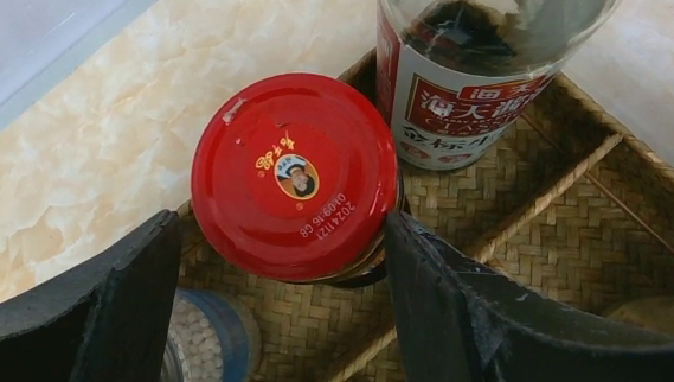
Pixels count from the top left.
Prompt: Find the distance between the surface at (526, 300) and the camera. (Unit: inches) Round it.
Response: around 4 inches

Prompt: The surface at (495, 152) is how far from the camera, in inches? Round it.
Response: around 12 inches

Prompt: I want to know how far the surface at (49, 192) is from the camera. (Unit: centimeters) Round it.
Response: around 31 centimeters

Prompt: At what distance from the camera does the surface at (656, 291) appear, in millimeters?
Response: around 277 millimeters

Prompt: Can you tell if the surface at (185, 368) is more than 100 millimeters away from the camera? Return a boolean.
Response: true

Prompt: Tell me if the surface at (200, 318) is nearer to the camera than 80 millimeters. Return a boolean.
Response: false

